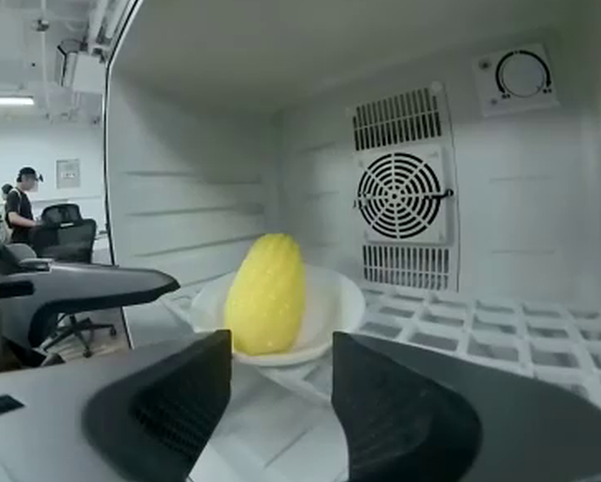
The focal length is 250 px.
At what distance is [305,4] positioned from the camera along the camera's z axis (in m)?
0.127

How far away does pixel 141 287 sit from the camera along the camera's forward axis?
0.123m

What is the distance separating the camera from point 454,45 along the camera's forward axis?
16.3cm

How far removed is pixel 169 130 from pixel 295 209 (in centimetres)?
17.7

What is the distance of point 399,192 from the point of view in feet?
0.717

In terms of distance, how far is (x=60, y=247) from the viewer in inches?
56.85

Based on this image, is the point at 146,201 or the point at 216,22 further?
the point at 146,201

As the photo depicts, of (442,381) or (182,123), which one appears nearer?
(442,381)

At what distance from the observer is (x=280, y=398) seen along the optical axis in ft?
1.003

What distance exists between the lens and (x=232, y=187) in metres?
0.289

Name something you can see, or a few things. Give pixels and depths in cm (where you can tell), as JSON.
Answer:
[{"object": "wire shelf", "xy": [502, 333]}, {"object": "yellow corn", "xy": [265, 294]}, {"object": "dial", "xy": [520, 77]}, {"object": "white plate", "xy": [328, 317]}, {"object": "round fan grille", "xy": [403, 194], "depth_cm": 21.8}]

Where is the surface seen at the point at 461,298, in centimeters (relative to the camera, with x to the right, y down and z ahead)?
(13.2, 5.0, 19.1)

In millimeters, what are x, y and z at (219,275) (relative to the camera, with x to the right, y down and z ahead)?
(-94, 42, 285)

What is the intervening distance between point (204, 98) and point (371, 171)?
0.658 feet

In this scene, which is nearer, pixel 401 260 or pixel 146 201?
pixel 146 201

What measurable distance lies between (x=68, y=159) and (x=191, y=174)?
5.185 meters

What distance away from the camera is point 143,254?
0.713ft

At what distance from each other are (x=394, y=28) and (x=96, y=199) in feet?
17.148
